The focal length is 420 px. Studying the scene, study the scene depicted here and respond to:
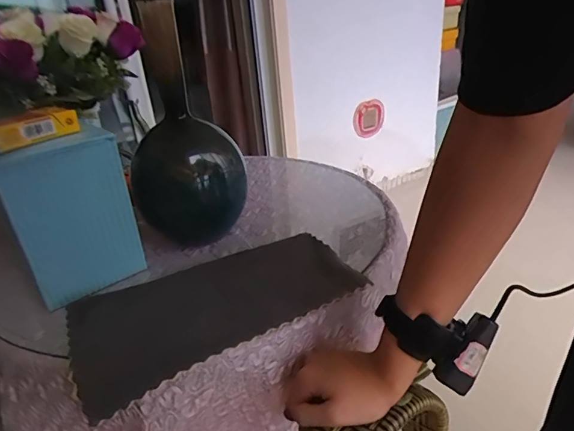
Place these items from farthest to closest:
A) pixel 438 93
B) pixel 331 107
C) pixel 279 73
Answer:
1. pixel 438 93
2. pixel 331 107
3. pixel 279 73

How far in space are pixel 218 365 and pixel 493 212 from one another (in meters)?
0.27

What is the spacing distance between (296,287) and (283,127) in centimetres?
137.1

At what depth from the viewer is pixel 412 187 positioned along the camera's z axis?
2256mm

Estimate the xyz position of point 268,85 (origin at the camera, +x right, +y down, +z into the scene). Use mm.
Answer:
(-73, -514, 1688)

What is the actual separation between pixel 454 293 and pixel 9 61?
0.55m

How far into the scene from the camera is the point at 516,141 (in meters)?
0.29

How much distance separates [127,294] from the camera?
0.47m

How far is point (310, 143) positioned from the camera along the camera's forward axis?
6.083 feet

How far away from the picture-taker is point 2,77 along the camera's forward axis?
53.9 centimetres

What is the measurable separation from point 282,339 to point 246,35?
151.4cm

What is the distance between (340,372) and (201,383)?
0.13 metres

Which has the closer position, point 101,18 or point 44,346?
point 44,346

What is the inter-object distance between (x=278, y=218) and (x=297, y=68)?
1.20 metres

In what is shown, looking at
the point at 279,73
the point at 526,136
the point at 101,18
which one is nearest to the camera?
the point at 526,136

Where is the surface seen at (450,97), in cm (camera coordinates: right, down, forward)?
(85.0, -61.1, 224.0)

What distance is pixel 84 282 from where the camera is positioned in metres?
0.54

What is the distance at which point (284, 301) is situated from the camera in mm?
454

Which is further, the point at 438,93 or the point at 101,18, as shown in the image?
the point at 438,93

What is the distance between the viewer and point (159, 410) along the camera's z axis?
38.2 cm

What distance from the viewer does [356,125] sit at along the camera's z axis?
196.4 cm

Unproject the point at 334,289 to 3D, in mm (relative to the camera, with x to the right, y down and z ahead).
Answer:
(51, 79, 448)

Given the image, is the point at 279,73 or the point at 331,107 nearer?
the point at 279,73
